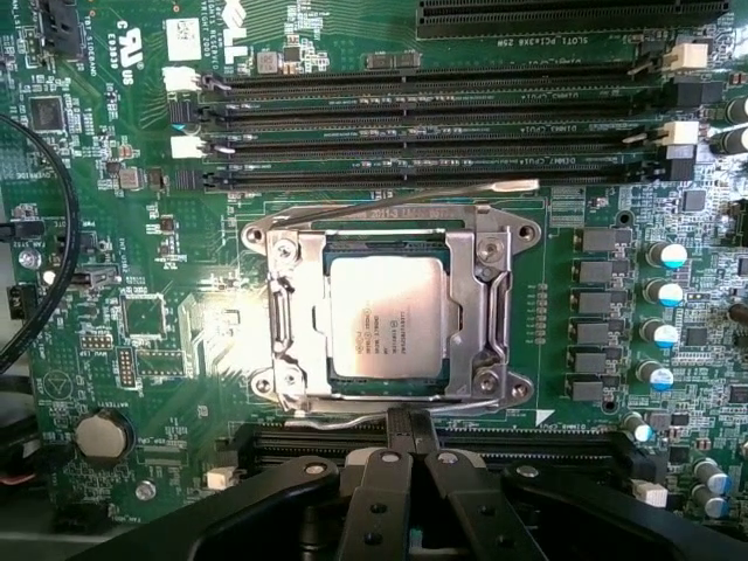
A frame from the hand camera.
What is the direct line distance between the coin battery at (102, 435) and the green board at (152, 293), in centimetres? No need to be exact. approximately 6 centimetres
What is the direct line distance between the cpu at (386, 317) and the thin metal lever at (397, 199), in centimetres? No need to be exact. approximately 4 centimetres
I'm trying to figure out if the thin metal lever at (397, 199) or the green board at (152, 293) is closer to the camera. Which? the thin metal lever
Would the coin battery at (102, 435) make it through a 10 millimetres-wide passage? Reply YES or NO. NO
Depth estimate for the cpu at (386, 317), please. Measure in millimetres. approximately 156 millimetres
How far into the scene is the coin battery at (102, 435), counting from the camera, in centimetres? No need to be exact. approximately 18 centimetres
